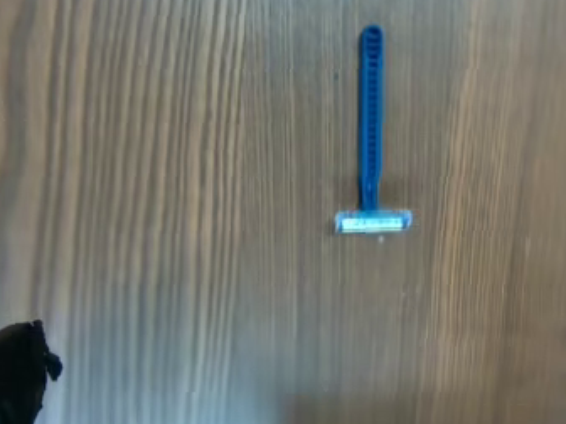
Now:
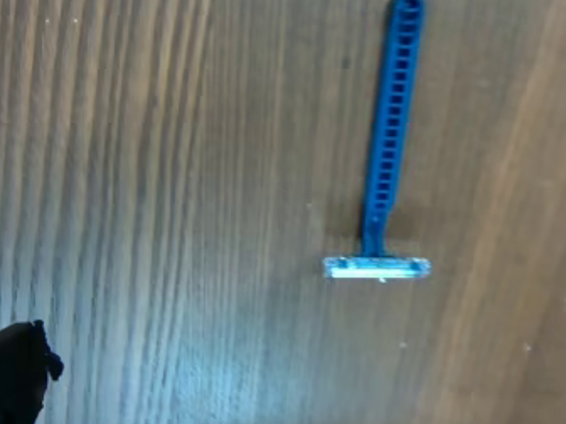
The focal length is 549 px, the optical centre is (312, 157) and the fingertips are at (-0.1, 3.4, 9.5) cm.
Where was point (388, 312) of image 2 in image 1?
[389, 263]
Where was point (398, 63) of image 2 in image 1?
[370, 75]
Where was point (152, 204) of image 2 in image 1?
[210, 189]
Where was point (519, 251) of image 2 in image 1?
[481, 209]
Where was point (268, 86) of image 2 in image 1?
[285, 98]
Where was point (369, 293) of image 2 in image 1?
[373, 250]
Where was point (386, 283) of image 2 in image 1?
[384, 242]
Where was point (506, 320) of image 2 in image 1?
[482, 267]
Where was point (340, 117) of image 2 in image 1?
[337, 115]
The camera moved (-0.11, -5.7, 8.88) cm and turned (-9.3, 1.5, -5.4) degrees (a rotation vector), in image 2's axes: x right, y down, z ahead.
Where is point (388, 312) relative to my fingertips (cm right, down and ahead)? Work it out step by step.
Match in image 1: (389, 263)
Lens distortion: small
With the camera's turn undone = (389, 263) rotated by (9.3, -1.5, 5.4) degrees = (367, 178)
Shift in y = 178 - 312 = -134 px
Pixels from centre = 178 - 157 = 21 px
Depth = (focal length * move down - pixels from centre * move ahead) / shift = (549 * (-5.7) - 21 * 8.88) / (-134) = (-3129.3 - 186.48) / (-134) = -3315.78 / (-134) = 24.7 cm
Right of the camera = (x - centre x) * depth / focal length = (388 - 312) * 24.7 / 549 = 3.4 cm
Down from the camera = (y - centre y) * depth / focal length = (312 - 157) * 24.7 / 549 = 7.0 cm
Offset = (right, down, depth) - fingertips = (3.4, 7.0, 24.7) - (-0.1, 3.4, 9.5) = (3.5, 3.6, 15.2) cm
Would closing now pinch that exact spot? no
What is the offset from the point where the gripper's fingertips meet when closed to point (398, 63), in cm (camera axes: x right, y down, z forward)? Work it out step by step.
Match in image 1: (370, 75)
Lens distortion: small
With the camera's turn undone = (370, 75) rotated by (9.3, -1.5, 5.4) degrees = (369, -13)
Shift in y = -13 - 63 = -76 px
Pixels from centre = -13 - 157 = -170 px
Depth = (focal length * move down - pixels from centre * move ahead) / shift = (549 * (-5.7) - (-170) * 8.88) / (-76) = (-3129.3 - (-1509.6)) / (-76) = -1619.7 / (-76) = 21.3 cm
Right of the camera = (x - centre x) * depth / focal length = (398 - 312) * 21.3 / 549 = 3.3 cm
Down from the camera = (y - centre y) * depth / focal length = (63 - 157) * 21.3 / 549 = -3.6 cm
Offset = (right, down, depth) - fingertips = (3.3, -3.6, 21.3) - (-0.1, 3.4, 9.5) = (3.4, -7.0, 11.8) cm
Would closing now pinch that exact spot? no
